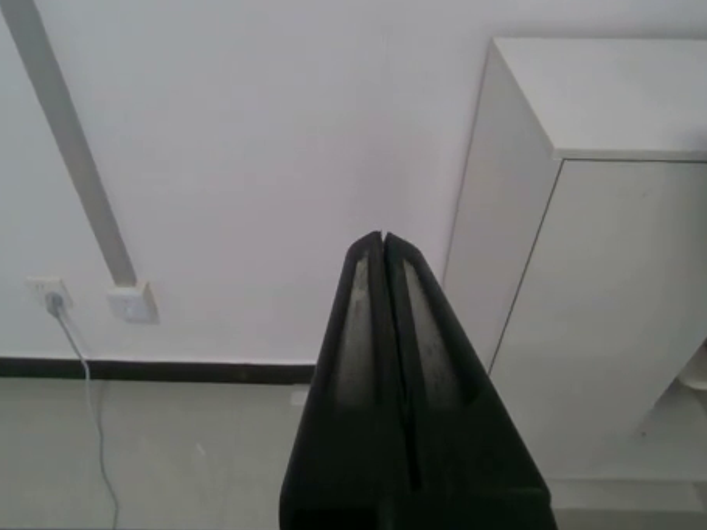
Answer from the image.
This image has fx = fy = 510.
Check whether the distance from the camera to the cabinet at (654, 94) is below 900 mm.
Yes.
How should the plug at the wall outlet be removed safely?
Grip the plug itself and pull it straight out rather than tugging on the cord.
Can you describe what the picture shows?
A black two-fingered gripper points toward a white wall with a plugged-in cord and a gray strip on the left, a dark baseboard along the floor, and a white cabinet on the right.
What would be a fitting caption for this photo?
A closed black gripper in front of a white wall and a white cabinet.
How far does the surface at (626, 251) lie from the point of view of this shot, in mm?
Approximately 481 mm.
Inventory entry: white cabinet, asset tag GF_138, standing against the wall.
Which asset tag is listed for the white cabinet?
The white cabinet's asset tag is GF_138.
